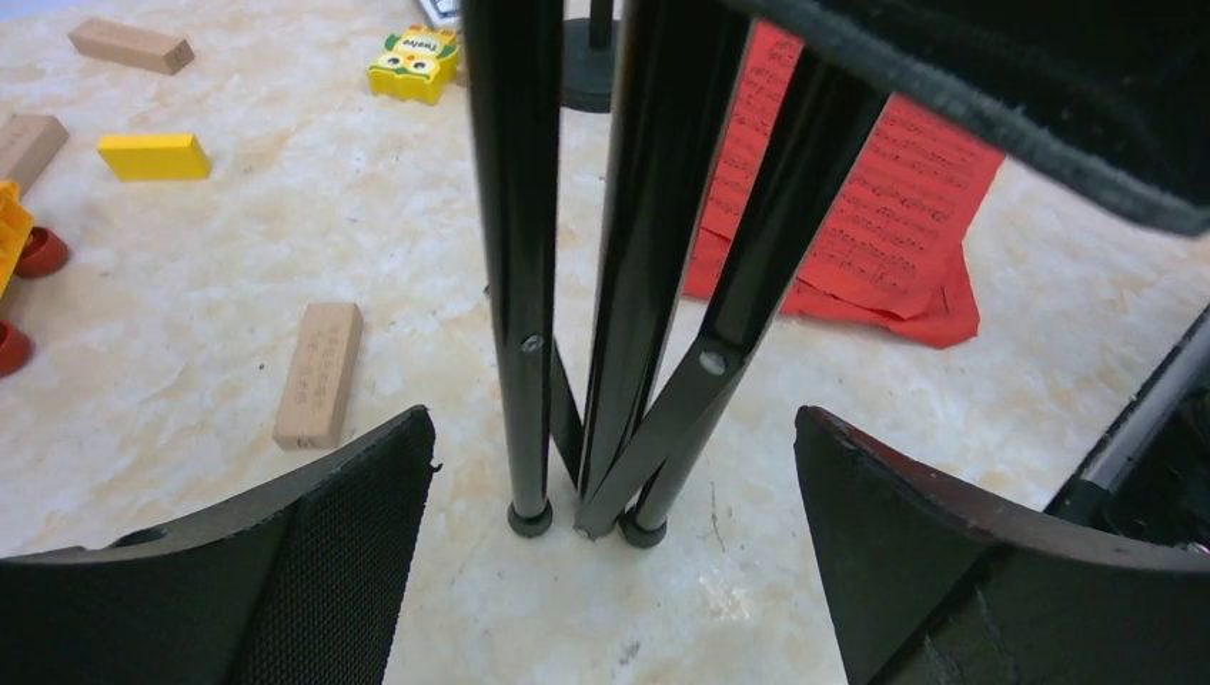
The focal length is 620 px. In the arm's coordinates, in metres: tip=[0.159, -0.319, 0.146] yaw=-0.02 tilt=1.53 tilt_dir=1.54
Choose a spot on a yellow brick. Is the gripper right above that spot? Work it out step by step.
Yellow brick: at (144, 157)
Going straight down, the gripper lands at: (589, 586)
Offset right in the picture ≈ -0.269 m
Offset up in the picture ≈ 0.230 m
Picture right, in the arm's axes = (cos(yaw), sin(yaw)) = (cos(-0.02), sin(-0.02)) = (1.000, -0.020)
Picture up, in the arm's axes = (-sin(yaw), cos(yaw)) = (0.020, 1.000)
Move = offset right × picture right + offset up × picture up = -0.269 × (1.000, -0.020) + 0.230 × (0.020, 1.000) = (-0.264, 0.235) m
New position = tip + move = (0.159, -0.319) + (-0.264, 0.235) = (-0.105, -0.084) m
Length of the move = √((-0.264)² + 0.235²) = 0.353 m
Lined up (within 0.02 m)? 0.353 ≥ 0.02, so no
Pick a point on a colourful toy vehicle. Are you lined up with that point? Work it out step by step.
Colourful toy vehicle: at (32, 246)
Going straight down, the gripper lands at: (589, 586)
Offset right in the picture ≈ -0.297 m
Offset up in the picture ≈ 0.160 m
Picture right, in the arm's axes = (cos(yaw), sin(yaw)) = (cos(-0.02), sin(-0.02)) = (1.000, -0.020)
Picture up, in the arm's axes = (-sin(yaw), cos(yaw)) = (0.020, 1.000)
Move = offset right × picture right + offset up × picture up = -0.297 × (1.000, -0.020) + 0.160 × (0.020, 1.000) = (-0.294, 0.166) m
New position = tip + move = (0.159, -0.319) + (-0.294, 0.166) = (-0.135, -0.153) m
Length of the move = √((-0.294)² + 0.166²) = 0.338 m
Lined up (within 0.02 m)? 0.338 ≥ 0.02, so no
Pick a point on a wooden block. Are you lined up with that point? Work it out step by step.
Wooden block: at (308, 413)
Going straight down, the gripper lands at: (589, 586)
Offset right in the picture ≈ -0.129 m
Offset up in the picture ≈ 0.067 m
Picture right, in the arm's axes = (cos(yaw), sin(yaw)) = (cos(-0.02), sin(-0.02)) = (1.000, -0.020)
Picture up, in the arm's axes = (-sin(yaw), cos(yaw)) = (0.020, 1.000)
Move = offset right × picture right + offset up × picture up = -0.129 × (1.000, -0.020) + 0.067 × (0.020, 1.000) = (-0.128, 0.070) m
New position = tip + move = (0.159, -0.319) + (-0.128, 0.070) = (0.031, -0.249) m
Length of the move = √((-0.128)² + 0.070²) = 0.146 m
Lined up (within 0.02 m)? 0.146 ≥ 0.02, so no
